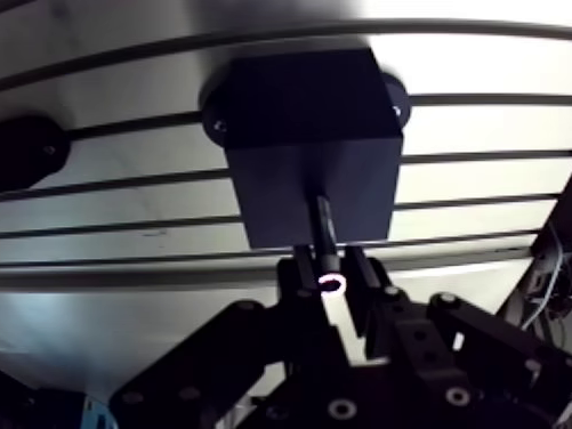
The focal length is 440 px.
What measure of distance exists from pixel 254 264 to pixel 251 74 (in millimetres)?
207

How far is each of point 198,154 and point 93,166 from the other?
7.5 centimetres

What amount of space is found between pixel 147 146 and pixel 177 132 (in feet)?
0.079

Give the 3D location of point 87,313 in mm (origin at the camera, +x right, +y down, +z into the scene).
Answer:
(-213, 107, 431)

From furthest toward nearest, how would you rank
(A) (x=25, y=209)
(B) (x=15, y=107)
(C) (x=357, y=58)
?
(A) (x=25, y=209) > (B) (x=15, y=107) > (C) (x=357, y=58)

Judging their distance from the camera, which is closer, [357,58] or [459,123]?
[357,58]

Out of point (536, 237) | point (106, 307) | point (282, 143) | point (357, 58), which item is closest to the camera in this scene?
point (282, 143)

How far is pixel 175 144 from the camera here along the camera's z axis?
266mm

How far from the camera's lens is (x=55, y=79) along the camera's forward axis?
219 millimetres

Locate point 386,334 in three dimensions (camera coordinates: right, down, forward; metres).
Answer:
(0.030, 0.035, 0.123)

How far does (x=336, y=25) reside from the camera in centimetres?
21.0

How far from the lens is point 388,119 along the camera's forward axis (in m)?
0.180

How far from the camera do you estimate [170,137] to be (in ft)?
0.857

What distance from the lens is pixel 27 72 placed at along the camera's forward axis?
21.9 cm

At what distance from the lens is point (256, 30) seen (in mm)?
212

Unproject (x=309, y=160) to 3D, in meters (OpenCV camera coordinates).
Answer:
(0.010, -0.023, 0.183)

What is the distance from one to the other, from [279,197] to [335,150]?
0.121 ft

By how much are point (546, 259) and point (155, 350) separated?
0.466m

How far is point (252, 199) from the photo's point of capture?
20.1cm

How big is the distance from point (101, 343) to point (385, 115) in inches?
18.65

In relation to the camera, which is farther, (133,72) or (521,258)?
(521,258)

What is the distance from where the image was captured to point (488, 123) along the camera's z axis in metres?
0.257
